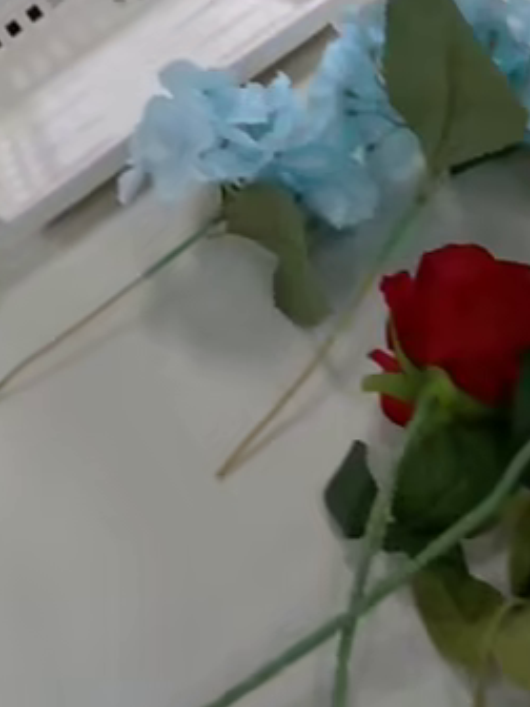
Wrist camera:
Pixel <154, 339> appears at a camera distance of 52 cm.
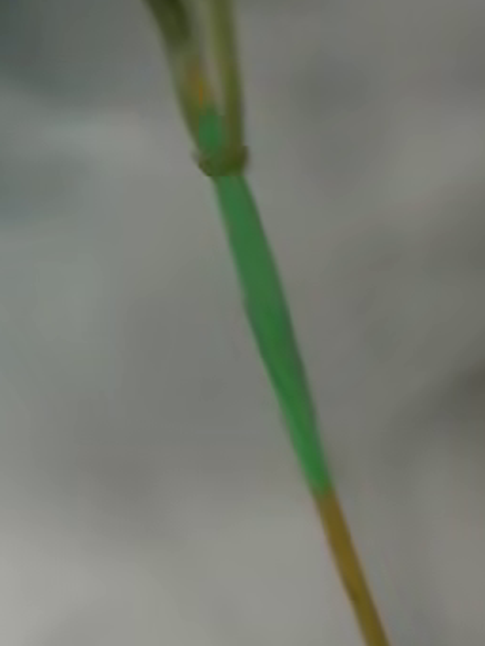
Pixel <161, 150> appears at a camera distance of 13 cm.
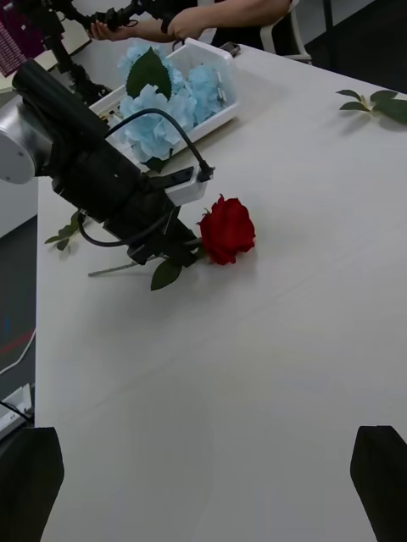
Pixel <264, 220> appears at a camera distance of 49 cm.
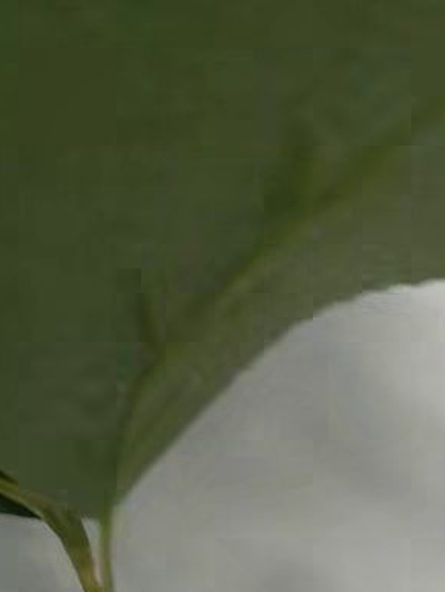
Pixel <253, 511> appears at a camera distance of 14 cm.
